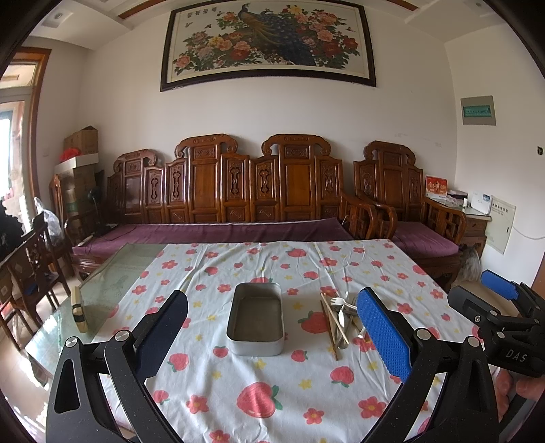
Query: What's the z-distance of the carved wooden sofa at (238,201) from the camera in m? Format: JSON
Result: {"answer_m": 1.54}
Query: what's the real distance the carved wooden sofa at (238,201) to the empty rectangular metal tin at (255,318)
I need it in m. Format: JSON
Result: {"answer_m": 1.14}
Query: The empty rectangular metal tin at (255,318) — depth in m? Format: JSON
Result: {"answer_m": 0.51}
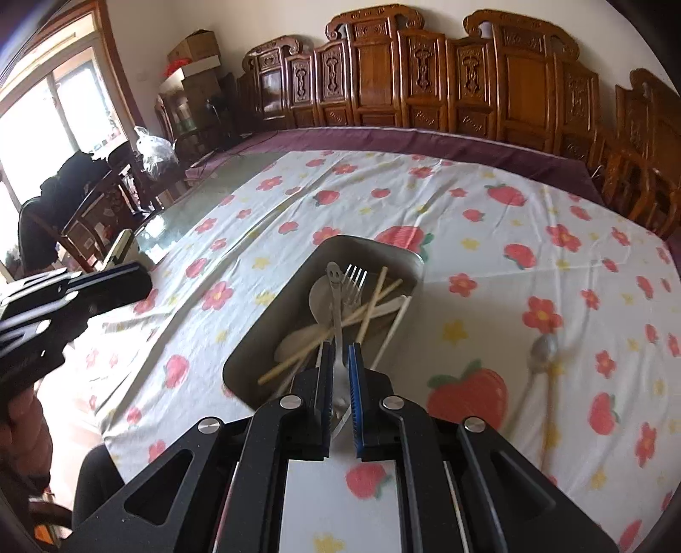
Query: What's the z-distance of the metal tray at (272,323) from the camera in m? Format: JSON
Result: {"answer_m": 0.26}
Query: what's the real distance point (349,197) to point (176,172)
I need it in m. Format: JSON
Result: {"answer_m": 1.59}
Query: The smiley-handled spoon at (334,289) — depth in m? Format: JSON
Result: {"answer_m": 0.28}
